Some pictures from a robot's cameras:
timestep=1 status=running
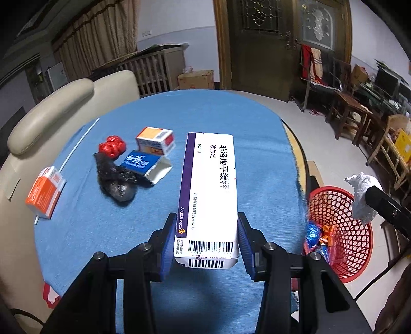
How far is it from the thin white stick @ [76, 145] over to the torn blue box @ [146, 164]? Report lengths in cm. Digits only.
44.4

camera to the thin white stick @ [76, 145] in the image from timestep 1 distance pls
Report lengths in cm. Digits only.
45.8

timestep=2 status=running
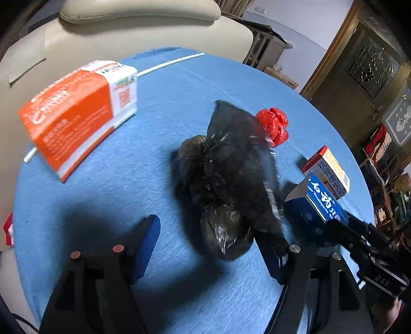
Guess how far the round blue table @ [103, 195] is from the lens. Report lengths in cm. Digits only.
12.2

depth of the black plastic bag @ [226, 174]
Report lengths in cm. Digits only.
9.6

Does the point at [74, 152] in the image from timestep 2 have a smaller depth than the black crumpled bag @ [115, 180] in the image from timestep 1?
yes

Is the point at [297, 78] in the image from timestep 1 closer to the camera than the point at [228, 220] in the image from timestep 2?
no

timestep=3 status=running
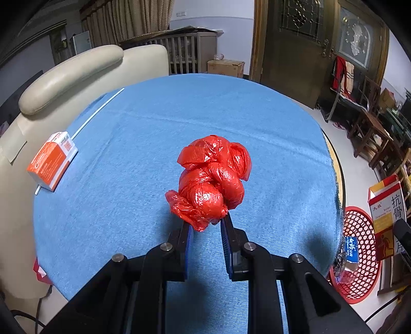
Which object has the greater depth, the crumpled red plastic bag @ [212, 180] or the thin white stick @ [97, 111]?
thin white stick

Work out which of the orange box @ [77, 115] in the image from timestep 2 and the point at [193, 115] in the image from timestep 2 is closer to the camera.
orange box @ [77, 115] in the image from timestep 2

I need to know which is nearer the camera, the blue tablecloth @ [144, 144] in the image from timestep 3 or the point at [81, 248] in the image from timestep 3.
point at [81, 248] in the image from timestep 3

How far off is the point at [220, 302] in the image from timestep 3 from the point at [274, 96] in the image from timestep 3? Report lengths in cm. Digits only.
58.4

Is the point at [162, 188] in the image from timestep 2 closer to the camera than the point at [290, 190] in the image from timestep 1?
yes

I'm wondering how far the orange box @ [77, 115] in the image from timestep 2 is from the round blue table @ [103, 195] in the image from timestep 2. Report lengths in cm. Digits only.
7.7

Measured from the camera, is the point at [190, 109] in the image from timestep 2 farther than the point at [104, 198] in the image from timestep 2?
yes

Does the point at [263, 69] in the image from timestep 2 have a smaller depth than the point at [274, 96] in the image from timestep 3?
no

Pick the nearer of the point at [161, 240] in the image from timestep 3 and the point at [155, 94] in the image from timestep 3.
point at [161, 240] in the image from timestep 3

